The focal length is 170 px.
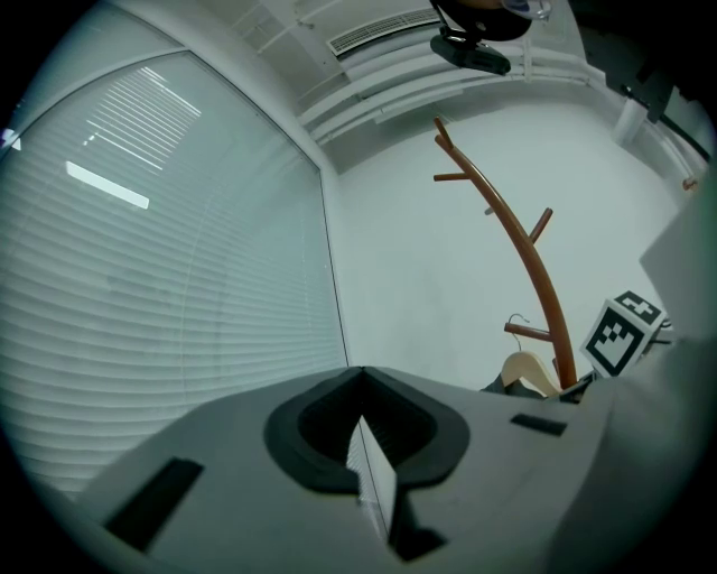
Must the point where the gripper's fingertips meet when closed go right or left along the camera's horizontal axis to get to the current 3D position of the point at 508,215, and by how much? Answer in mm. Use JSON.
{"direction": "right", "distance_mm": 271}

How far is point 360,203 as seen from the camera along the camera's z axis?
1039 millimetres

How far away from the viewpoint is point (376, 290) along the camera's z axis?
34.45 inches

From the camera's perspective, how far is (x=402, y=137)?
102.1cm

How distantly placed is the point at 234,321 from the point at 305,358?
0.750 ft

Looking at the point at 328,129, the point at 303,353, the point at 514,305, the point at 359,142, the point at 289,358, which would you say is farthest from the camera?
the point at 359,142

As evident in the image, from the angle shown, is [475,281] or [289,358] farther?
[475,281]

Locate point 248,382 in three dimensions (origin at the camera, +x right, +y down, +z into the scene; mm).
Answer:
(-243, 210, 299)

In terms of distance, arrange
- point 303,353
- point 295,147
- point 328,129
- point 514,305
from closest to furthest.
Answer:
point 303,353 < point 514,305 < point 295,147 < point 328,129

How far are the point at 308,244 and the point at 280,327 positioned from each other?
0.346 metres

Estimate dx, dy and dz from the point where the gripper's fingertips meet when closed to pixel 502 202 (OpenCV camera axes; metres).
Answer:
(0.268, -0.216, 0.141)

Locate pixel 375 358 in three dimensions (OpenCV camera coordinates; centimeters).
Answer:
(7.9, 35.9, 80.2)

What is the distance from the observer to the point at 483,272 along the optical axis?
675 mm

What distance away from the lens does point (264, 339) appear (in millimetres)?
374

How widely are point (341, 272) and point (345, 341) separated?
31.0 cm

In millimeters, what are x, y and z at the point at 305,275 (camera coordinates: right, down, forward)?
(-191, -38, 573)

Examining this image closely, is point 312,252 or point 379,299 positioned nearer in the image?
point 312,252

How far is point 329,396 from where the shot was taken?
0.071 m

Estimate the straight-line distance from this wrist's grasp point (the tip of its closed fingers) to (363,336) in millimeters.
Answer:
705

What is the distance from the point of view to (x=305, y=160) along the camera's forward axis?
2.598 ft

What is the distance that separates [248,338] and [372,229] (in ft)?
2.753

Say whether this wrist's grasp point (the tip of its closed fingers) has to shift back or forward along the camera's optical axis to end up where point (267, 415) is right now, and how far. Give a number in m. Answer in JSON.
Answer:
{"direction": "back", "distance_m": 0.061}

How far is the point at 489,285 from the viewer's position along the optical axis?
0.656 metres

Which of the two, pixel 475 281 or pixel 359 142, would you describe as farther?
pixel 359 142

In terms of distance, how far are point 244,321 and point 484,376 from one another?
897 mm

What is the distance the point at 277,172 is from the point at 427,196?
0.774 meters

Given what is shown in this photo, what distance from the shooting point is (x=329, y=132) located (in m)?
0.917
